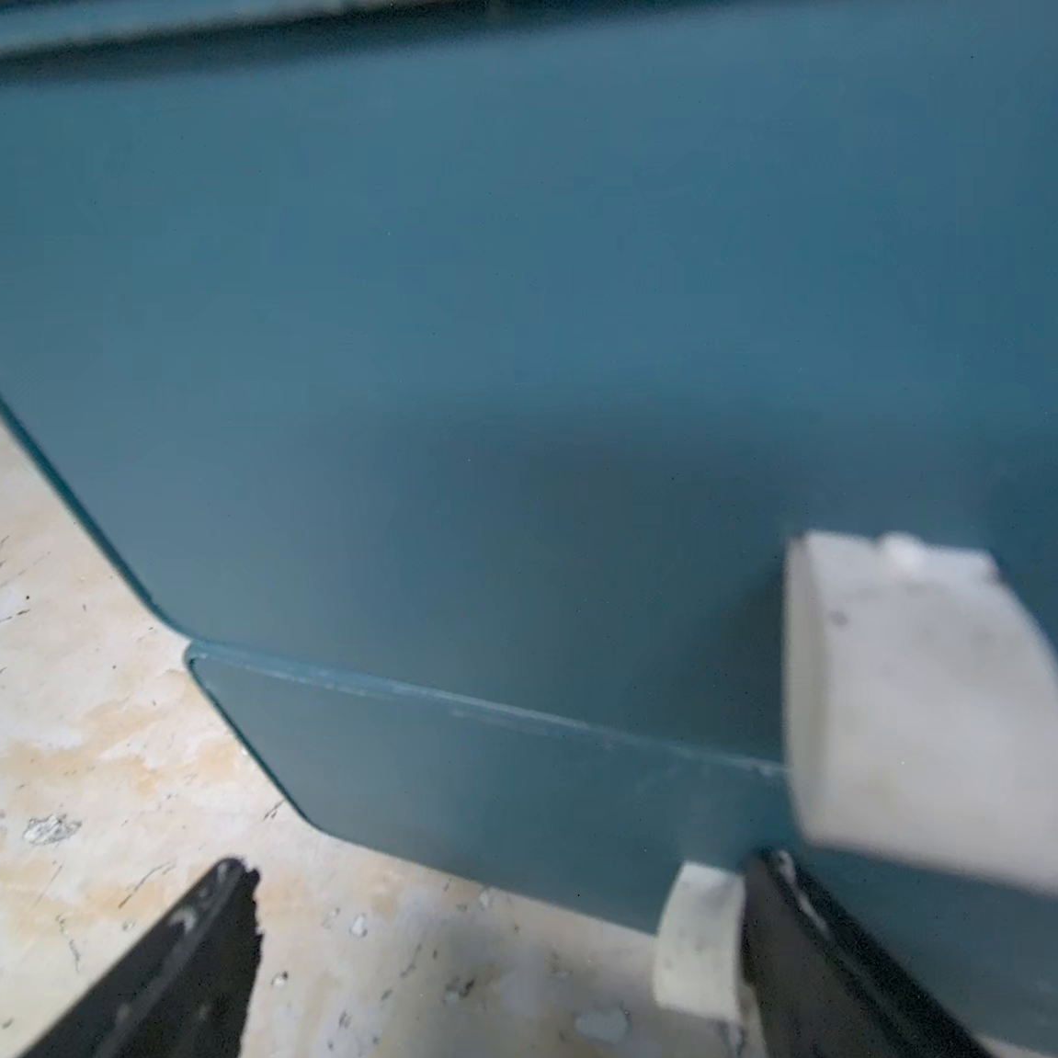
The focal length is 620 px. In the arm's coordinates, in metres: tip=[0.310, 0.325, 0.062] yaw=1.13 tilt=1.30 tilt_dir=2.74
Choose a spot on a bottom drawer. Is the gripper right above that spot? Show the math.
Bottom drawer: pixel (529, 784)
Going straight down, the gripper lands at: (510, 989)
Gap right in the image ≈ 0.008 m
Gap up in the image ≈ 0.014 m
Image right, in the arm's axes = (cos(yaw), sin(yaw)) = (cos(1.13), sin(1.13)) = (0.427, 0.904)
Image up, in the arm's axes = (-sin(yaw), cos(yaw)) = (-0.904, 0.427)
Move = gap right · image right + gap up · image up = 0.008 · (0.427, 0.904) + 0.014 · (-0.904, 0.427) = (-0.009, 0.013) m
New position = tip + move = (0.310, 0.325) + (-0.009, 0.013) = (0.301, 0.338) m
Distance to move = √((-0.009)² + 0.013²) = 0.016 m
Lined up (within 0.02 m)? 0.016 < 0.02, so yes
